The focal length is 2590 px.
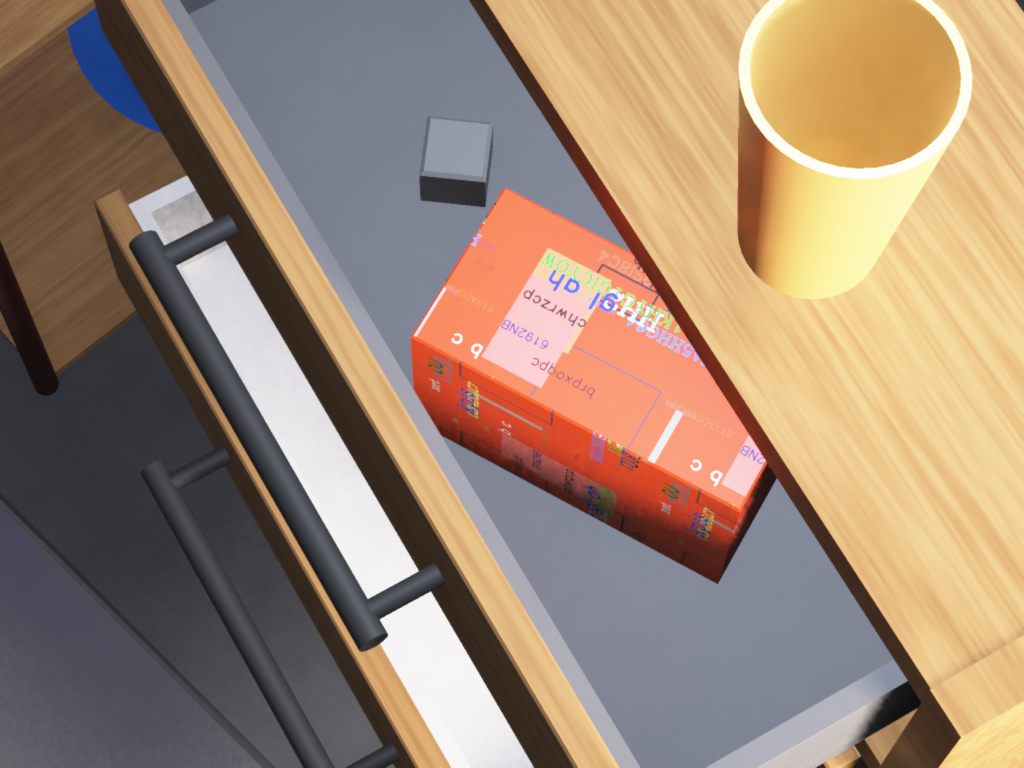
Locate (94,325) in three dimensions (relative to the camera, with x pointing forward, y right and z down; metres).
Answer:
(1.388, -0.224, -0.031)

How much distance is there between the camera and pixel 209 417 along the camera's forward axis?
107.8cm

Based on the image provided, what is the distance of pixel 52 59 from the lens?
56.90 inches

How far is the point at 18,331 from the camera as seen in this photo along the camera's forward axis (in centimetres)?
129.5

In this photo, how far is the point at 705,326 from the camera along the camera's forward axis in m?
0.822

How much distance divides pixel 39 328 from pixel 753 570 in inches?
23.67

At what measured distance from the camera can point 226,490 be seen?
136.1 centimetres

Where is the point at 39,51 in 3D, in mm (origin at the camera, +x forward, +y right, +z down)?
(1447, -264, -186)

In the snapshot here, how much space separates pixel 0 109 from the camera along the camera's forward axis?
4.703ft

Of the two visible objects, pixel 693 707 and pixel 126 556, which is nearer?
pixel 693 707

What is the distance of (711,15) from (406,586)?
0.705 feet

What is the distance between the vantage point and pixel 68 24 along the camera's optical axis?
3.652 ft

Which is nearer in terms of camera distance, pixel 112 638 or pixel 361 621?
pixel 361 621

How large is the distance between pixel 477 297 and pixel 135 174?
613 millimetres

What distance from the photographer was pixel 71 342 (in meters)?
1.384

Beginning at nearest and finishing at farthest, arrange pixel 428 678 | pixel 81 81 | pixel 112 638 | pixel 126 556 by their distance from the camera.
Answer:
pixel 428 678 < pixel 126 556 < pixel 81 81 < pixel 112 638

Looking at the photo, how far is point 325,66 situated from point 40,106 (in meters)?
0.507
